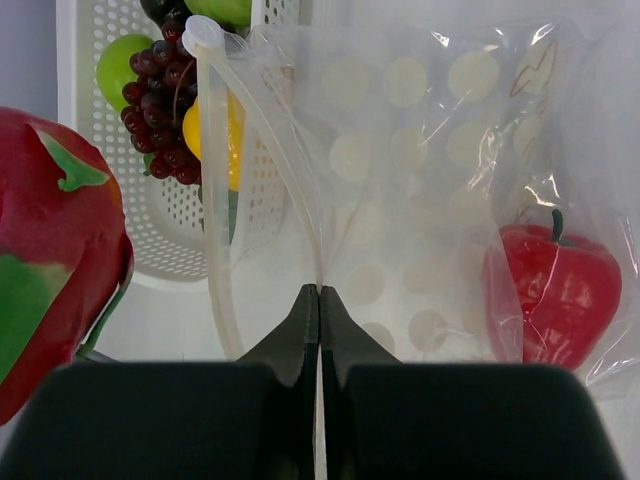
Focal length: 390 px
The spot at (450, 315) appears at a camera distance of 303mm.
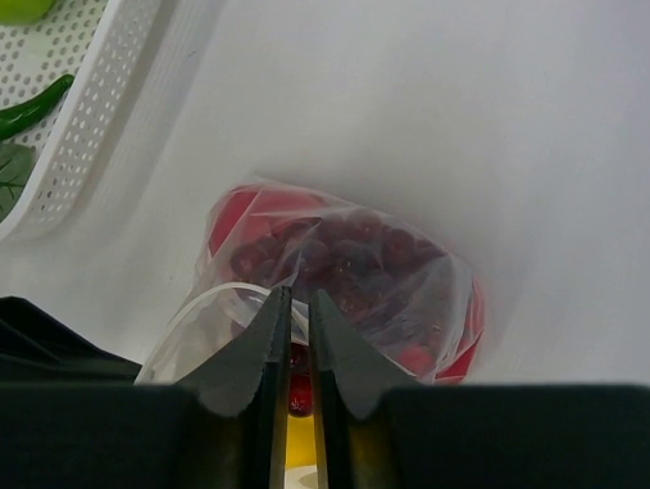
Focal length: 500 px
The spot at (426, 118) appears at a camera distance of 387mm.
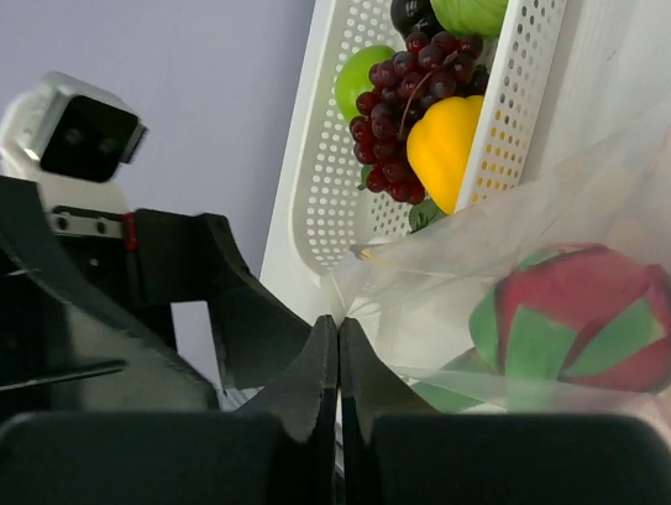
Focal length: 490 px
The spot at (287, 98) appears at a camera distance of 761mm.
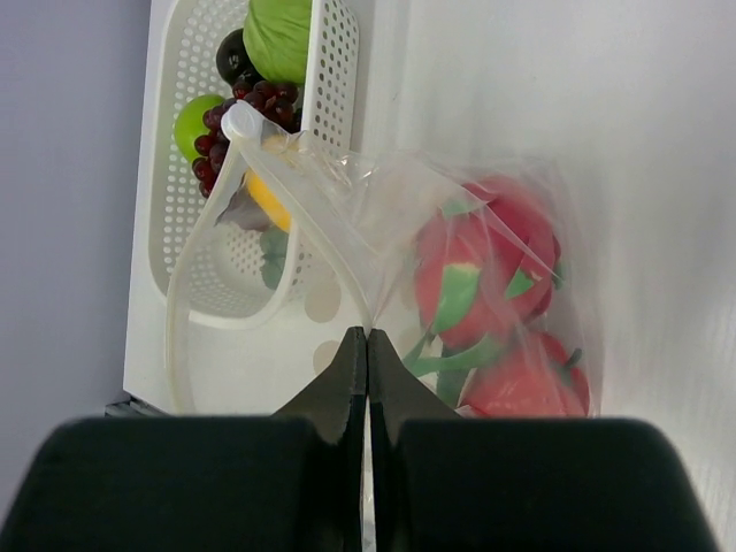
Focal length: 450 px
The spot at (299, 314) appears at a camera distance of 477mm.
